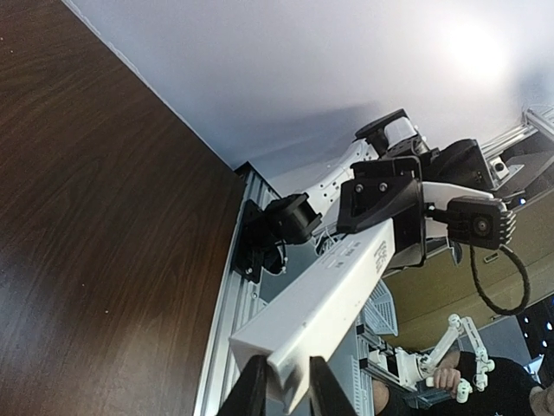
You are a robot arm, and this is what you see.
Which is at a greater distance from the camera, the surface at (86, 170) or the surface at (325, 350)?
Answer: surface at (86, 170)
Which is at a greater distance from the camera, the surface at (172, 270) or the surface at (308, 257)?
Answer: surface at (308, 257)
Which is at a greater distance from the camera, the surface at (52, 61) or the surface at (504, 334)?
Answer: surface at (504, 334)
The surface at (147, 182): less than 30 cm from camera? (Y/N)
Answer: N.
